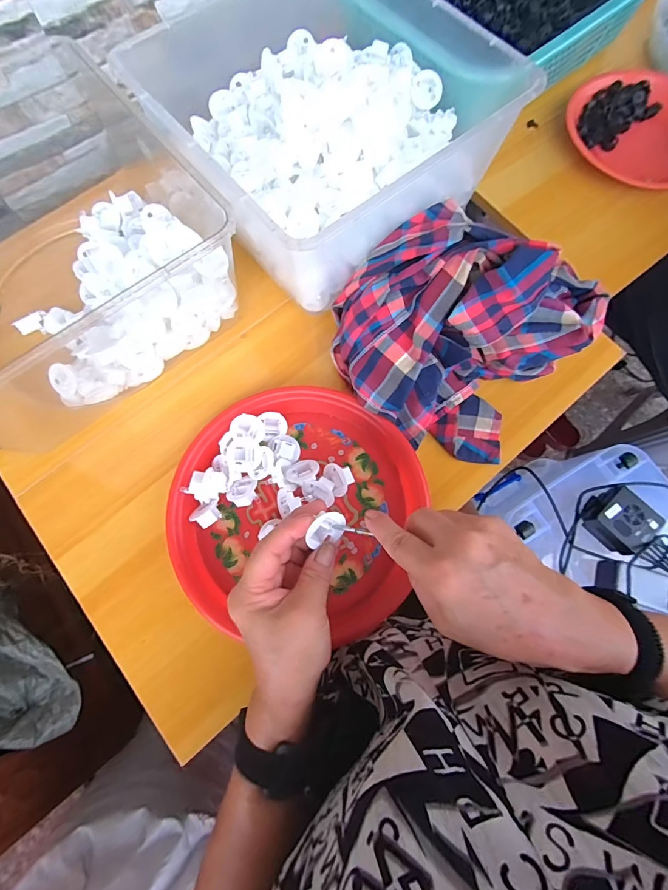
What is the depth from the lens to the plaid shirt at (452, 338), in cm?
36.9
